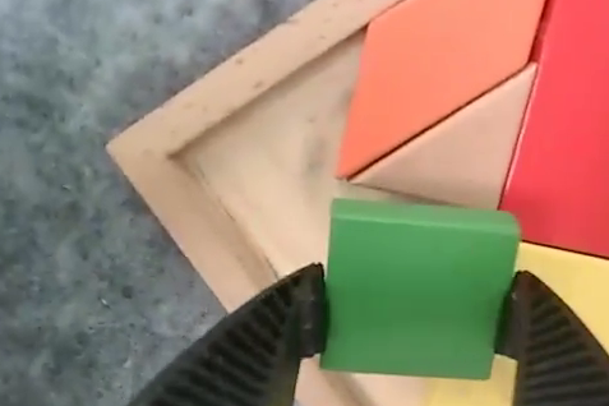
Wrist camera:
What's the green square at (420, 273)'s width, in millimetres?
36
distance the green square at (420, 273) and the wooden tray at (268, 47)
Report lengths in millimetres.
57
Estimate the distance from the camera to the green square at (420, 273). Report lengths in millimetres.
117
